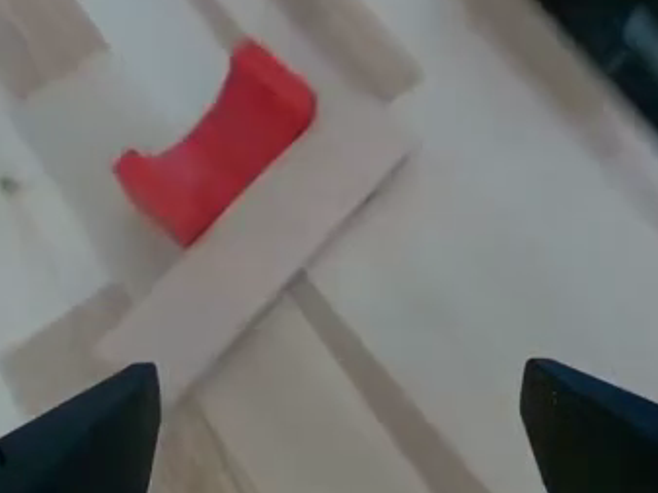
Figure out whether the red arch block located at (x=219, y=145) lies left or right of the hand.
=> That's left.
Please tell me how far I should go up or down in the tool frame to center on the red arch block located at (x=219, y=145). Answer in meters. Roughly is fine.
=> The gripper should go 0.03 meters up.
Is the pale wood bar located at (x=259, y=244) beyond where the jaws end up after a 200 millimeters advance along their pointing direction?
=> no
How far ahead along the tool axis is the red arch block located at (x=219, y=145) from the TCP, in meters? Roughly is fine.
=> 0.11 meters along the approach axis.
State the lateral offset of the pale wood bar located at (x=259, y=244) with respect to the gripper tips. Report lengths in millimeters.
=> From here, 18 millimeters to the left.
